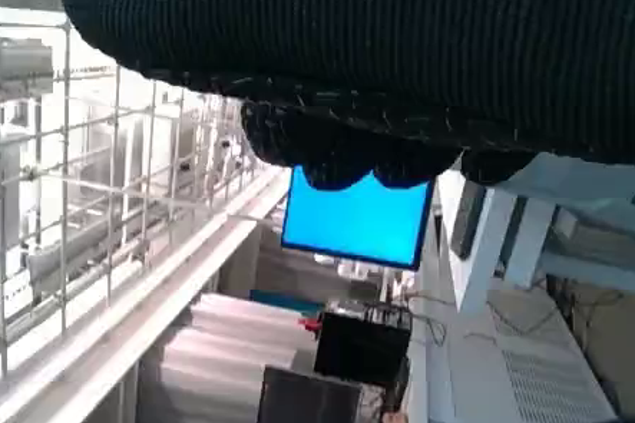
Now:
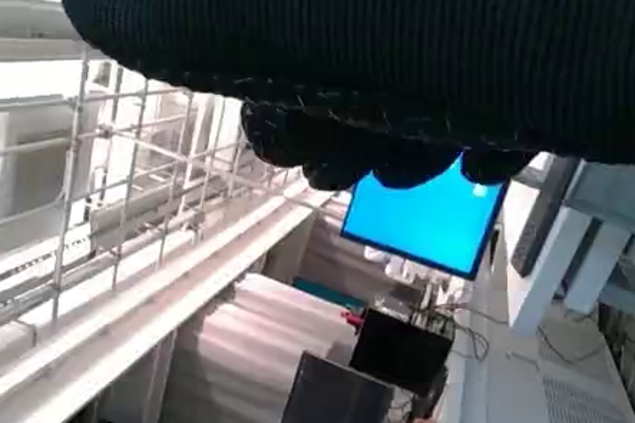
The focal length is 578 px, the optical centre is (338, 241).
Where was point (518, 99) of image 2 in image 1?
on the gripper
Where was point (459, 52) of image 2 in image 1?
on the gripper
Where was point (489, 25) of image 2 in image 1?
on the gripper
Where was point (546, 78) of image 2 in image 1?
on the gripper
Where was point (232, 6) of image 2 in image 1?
on the gripper
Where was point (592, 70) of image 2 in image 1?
on the gripper
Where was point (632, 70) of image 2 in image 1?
on the gripper
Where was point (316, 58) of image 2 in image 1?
on the gripper
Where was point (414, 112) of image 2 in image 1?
on the gripper
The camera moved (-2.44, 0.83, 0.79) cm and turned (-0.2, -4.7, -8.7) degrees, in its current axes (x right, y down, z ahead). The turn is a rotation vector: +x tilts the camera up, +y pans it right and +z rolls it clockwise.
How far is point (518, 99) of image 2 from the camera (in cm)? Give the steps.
In image 1: it moves with the camera, so can't triangulate
Estimated depth ≈ 5.7 cm
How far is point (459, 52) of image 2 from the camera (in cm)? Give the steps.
In image 1: it moves with the camera, so can't triangulate
Estimated depth ≈ 5.7 cm
